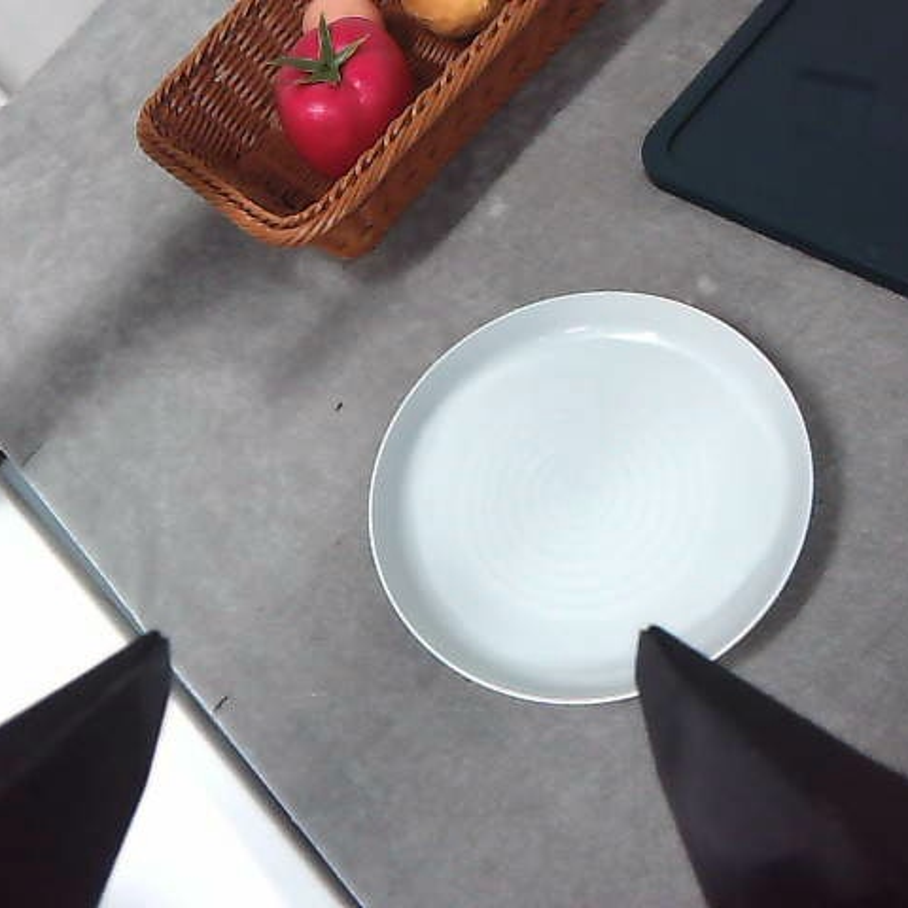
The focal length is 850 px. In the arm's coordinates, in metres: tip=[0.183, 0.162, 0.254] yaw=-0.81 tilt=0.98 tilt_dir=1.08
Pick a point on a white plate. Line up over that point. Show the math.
White plate: pixel (591, 477)
Where the gripper would land: (672, 840)
Gap right in the image ≈ -0.011 m
Gap up in the image ≈ 0.143 m
Image right, in the arm's axes = (cos(yaw), sin(yaw)) = (cos(-0.81), sin(-0.81)) = (0.689, -0.724)
Image up, in the arm's axes = (-sin(yaw), cos(yaw)) = (0.724, 0.689)
Move = gap right × image right + gap up × image up = -0.011 × (0.689, -0.724) + 0.143 × (0.724, 0.689) = (0.096, 0.106) m
Target = tip + move = (0.183, 0.162) + (0.096, 0.106) = (0.279, 0.268) m
Length of the move = √(0.096² + 0.106²) = 0.143 m
Lined up before the move (within 0.02 m)? 0.143 ≥ 0.02, so no
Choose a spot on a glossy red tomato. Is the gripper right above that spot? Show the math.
Glossy red tomato: pixel (343, 84)
Where the gripper would land: (672, 840)
Gap right in the image ≈ -0.098 m
Gap up in the image ≈ 0.351 m
Image right, in the arm's axes = (cos(yaw), sin(yaw)) = (cos(-0.81), sin(-0.81)) = (0.689, -0.724)
Image up, in the arm's axes = (-sin(yaw), cos(yaw)) = (0.724, 0.689)
Move = gap right × image right + gap up × image up = -0.098 × (0.689, -0.724) + 0.351 × (0.724, 0.689) = (0.187, 0.313) m
Target = tip + move = (0.183, 0.162) + (0.187, 0.313) = (0.370, 0.475) m
Length of the move = √(0.187² + 0.313²) = 0.365 m
Lined up (within 0.02 m)? 0.365 ≥ 0.02, so no
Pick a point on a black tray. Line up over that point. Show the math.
Black tray: pixel (835, 131)
Where the gripper would land: (672, 840)
Gap right in the image ≈ 0.119 m
Gap up in the image ≈ 0.292 m
Image right, in the arm's axes = (cos(yaw), sin(yaw)) = (cos(-0.81), sin(-0.81)) = (0.689, -0.724)
Image up, in the arm's axes = (-sin(yaw), cos(yaw)) = (0.724, 0.689)
Move = gap right × image right + gap up × image up = 0.119 × (0.689, -0.724) + 0.292 × (0.724, 0.689) = (0.293, 0.115) m
Target = tip + move = (0.183, 0.162) + (0.293, 0.115) = (0.476, 0.277) m
Length of the move = √(0.293² + 0.115²) = 0.315 m
Lined up before the move (within 0.02 m)? 0.315 ≥ 0.02, so no
